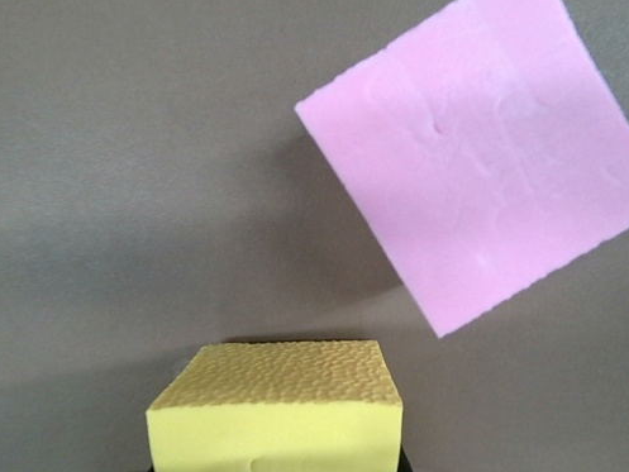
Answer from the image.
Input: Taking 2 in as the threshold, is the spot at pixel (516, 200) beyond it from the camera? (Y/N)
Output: Y
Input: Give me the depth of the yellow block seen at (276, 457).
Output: It's about 4.3 in away.
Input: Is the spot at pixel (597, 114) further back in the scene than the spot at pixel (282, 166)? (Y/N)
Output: N
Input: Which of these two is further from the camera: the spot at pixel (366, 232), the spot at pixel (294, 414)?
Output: The spot at pixel (366, 232), by depth.
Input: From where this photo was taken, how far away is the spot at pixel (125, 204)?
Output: Estimated at 6.9 in.
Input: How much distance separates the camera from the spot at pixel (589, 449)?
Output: It's about 6.8 in away.
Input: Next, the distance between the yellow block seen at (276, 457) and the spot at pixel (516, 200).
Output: That's roughly 3.1 in.
